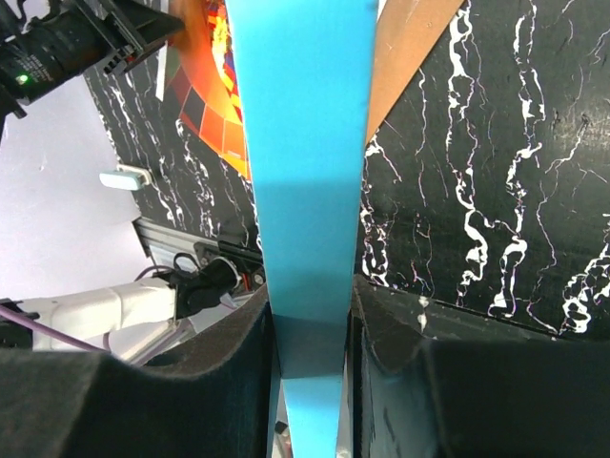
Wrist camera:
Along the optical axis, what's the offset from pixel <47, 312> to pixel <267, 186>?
-43.5 cm
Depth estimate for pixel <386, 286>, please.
55.2 cm
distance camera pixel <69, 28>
45.3 cm
